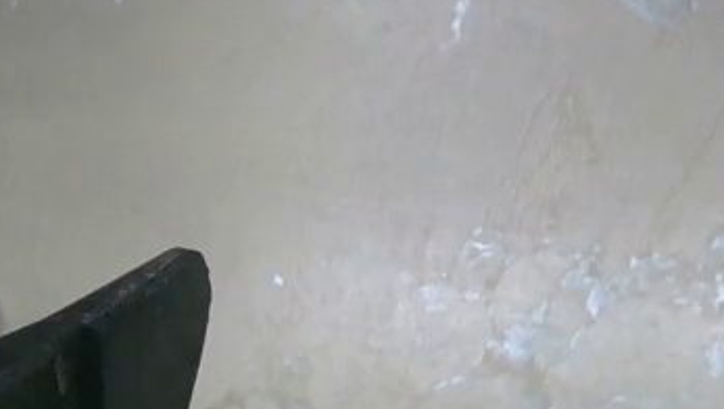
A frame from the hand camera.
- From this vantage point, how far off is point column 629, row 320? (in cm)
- 38.0 centimetres
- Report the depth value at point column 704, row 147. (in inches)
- 13.8 inches
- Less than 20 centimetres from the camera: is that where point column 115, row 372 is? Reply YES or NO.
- YES
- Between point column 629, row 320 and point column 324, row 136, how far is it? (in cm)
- 16.4 centimetres
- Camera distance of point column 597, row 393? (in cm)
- 39.3 centimetres
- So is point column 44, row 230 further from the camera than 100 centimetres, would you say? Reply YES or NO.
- NO
